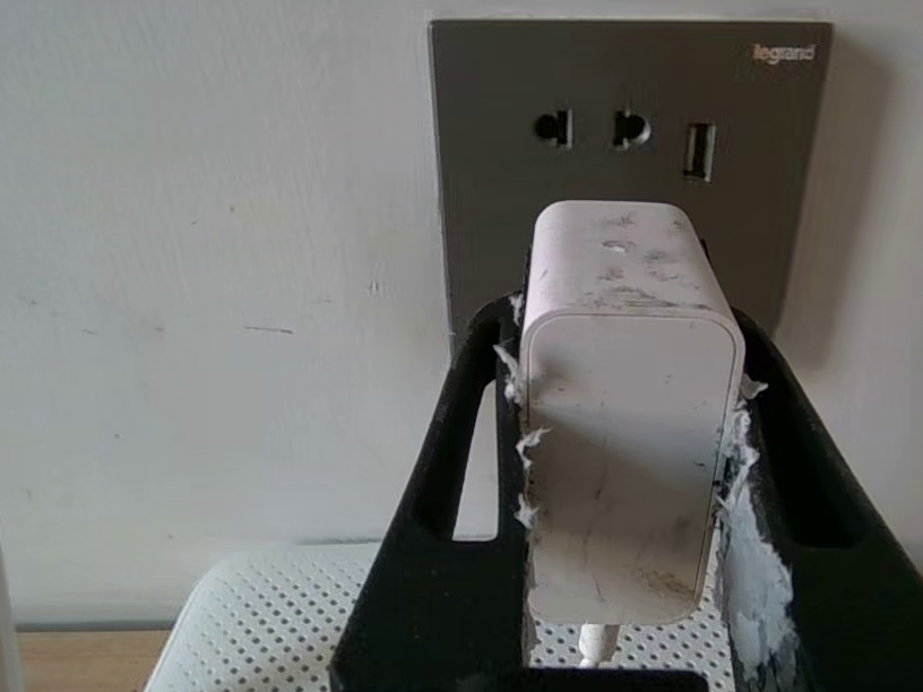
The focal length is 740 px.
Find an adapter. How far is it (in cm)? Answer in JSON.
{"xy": [629, 412], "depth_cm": 9.9}
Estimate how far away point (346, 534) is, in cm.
23.6
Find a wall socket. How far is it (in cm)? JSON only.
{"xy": [629, 163], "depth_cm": 16.9}
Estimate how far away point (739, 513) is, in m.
0.09
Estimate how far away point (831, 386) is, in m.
0.21
